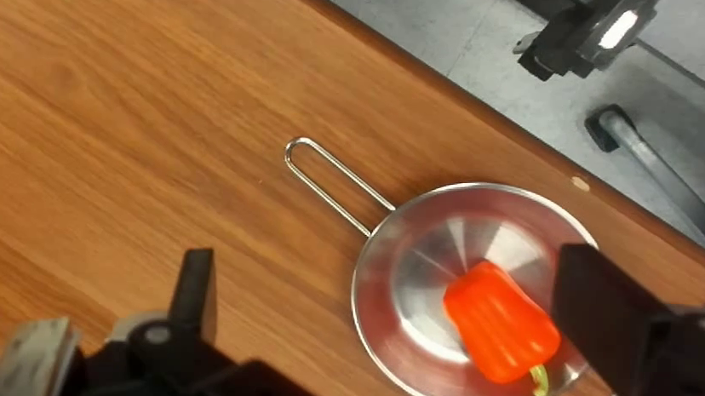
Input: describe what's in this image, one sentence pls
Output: A shiny metal pan with a red-orange pepper in it sits on a brown wood-grain table, with dark gripper fingers at the bottom of the view and a grey floor at the top right.
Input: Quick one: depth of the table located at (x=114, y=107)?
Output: about 38.1 cm
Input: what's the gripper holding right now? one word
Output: Nothing
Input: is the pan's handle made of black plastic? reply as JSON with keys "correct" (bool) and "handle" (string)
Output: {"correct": false, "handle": "silver metal wire loop"}
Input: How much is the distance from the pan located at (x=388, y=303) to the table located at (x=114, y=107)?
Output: about 21.1 cm
